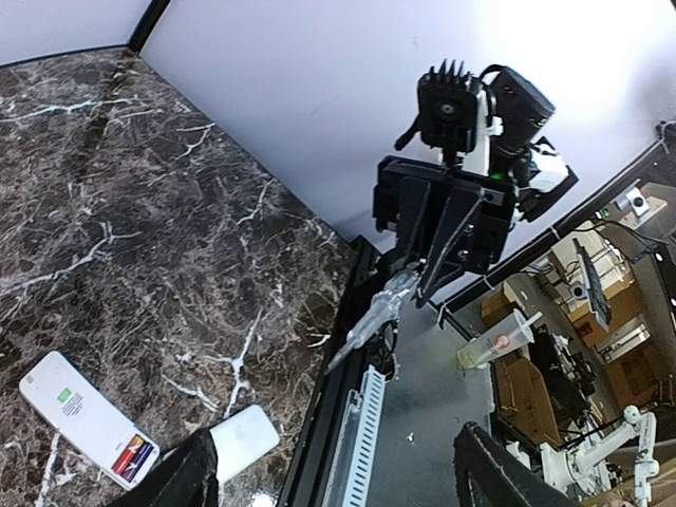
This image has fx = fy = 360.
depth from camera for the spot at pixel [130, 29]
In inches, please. 25.3 in from the camera.
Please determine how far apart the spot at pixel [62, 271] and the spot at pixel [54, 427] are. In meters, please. It's about 0.167 m.
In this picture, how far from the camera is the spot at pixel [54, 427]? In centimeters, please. 22.1 cm or so.
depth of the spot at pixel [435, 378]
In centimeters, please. Maybe 69.7 cm.
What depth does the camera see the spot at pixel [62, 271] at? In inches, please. Roughly 12.4 in from the viewpoint.
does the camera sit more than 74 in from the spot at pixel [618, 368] yes
